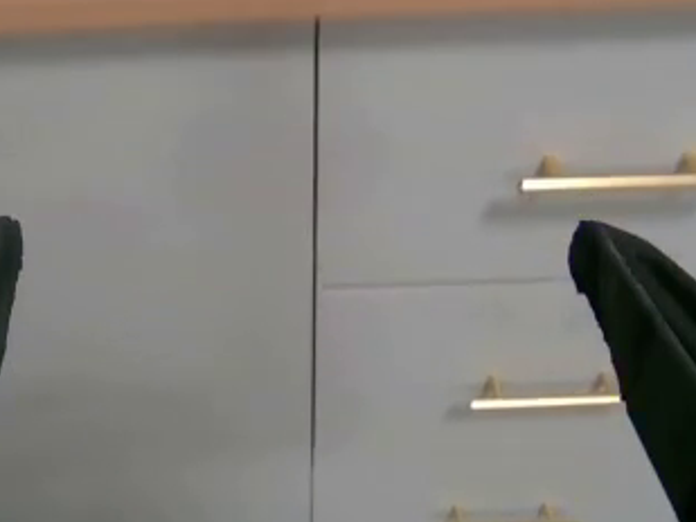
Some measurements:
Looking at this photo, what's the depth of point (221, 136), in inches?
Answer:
17.3 inches
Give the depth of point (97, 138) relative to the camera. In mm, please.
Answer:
431 millimeters
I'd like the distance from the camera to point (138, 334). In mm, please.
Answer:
552 millimeters
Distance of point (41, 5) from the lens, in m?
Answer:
0.361 meters
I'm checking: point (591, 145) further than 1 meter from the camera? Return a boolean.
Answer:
false
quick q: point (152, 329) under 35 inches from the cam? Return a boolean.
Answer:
true
